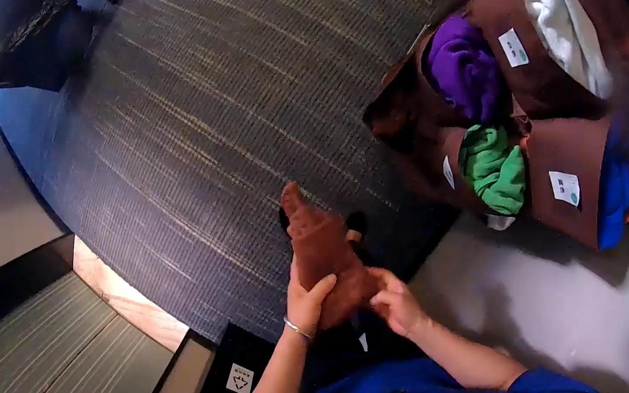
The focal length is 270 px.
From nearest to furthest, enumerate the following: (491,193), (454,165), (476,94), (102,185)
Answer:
1. (476,94)
2. (491,193)
3. (454,165)
4. (102,185)

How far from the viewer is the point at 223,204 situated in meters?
1.065

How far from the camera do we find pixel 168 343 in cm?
115.6

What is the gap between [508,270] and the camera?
54.6cm

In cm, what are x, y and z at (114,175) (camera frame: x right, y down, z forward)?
(-97.9, -10.0, 103.0)

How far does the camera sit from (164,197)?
104.5 centimetres

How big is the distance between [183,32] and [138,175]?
0.674 meters

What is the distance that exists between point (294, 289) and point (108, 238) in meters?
1.276

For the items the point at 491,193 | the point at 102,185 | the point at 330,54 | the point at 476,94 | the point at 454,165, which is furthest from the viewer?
the point at 102,185

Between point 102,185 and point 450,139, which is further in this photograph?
point 102,185

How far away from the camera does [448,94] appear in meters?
0.328

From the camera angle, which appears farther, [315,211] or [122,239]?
[122,239]

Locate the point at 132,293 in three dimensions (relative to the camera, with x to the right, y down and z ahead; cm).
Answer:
(-99.4, 53.3, 113.6)

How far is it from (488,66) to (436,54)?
78mm

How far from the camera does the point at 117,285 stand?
3.722 feet

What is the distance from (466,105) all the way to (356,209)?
0.776m

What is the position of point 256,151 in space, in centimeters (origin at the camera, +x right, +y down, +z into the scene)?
(-22.8, -17.5, 102.3)

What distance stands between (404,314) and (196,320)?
1188mm

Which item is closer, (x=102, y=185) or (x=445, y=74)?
(x=445, y=74)

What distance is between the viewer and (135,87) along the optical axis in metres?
0.956

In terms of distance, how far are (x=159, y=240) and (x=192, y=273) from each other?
219 millimetres

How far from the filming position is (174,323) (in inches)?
45.51

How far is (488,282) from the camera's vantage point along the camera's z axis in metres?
0.613
